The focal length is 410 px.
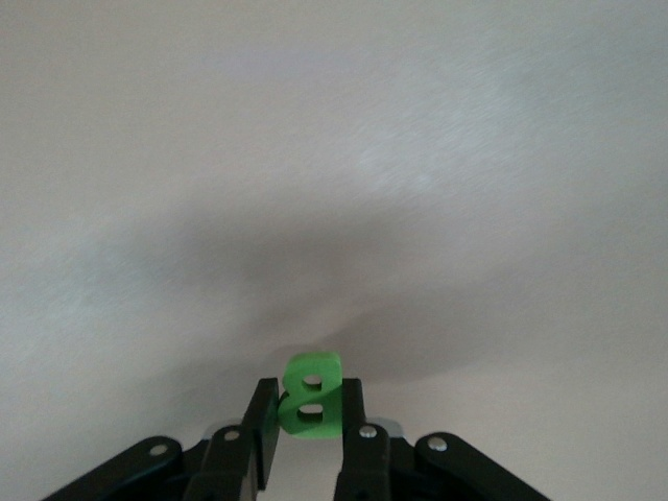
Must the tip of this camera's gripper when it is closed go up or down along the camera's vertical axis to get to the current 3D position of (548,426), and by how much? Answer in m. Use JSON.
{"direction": "down", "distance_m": 0.019}

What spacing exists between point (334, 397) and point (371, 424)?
28 millimetres

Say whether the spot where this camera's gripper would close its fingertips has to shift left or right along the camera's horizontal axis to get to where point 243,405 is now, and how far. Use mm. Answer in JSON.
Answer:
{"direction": "left", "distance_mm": 32}

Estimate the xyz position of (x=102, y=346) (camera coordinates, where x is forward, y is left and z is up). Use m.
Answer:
(0.185, 0.107, -0.043)

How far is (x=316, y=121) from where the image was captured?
0.168 meters

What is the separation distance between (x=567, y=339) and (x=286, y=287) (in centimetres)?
12.5

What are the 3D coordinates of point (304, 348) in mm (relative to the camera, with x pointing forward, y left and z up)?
(180, 14, -43)

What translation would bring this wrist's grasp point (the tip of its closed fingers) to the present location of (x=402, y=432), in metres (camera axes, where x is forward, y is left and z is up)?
(0.010, -0.040, -0.018)

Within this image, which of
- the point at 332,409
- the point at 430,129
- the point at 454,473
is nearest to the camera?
the point at 454,473

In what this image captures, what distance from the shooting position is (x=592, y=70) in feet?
0.528

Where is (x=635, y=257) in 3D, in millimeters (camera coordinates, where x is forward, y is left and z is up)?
(169, -126, -2)

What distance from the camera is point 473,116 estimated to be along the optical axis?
0.165 meters

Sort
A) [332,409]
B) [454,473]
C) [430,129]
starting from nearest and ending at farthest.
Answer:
[454,473] < [332,409] < [430,129]

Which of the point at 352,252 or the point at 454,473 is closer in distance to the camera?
the point at 454,473

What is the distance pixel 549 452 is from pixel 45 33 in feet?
0.936

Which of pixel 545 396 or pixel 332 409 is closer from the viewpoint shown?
pixel 332 409

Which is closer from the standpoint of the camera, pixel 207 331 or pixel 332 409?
pixel 332 409

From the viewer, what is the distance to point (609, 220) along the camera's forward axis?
0.167 m

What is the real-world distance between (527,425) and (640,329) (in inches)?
2.52

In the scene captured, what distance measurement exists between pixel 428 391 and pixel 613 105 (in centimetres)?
14.2

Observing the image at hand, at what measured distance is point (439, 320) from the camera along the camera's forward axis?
0.176 metres

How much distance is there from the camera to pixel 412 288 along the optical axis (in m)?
0.175

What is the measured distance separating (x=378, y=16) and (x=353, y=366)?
0.148 m

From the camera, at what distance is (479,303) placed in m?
0.174

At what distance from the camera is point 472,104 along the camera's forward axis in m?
0.165

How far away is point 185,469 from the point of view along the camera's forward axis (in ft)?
0.357

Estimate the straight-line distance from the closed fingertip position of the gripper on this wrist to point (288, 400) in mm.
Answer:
20
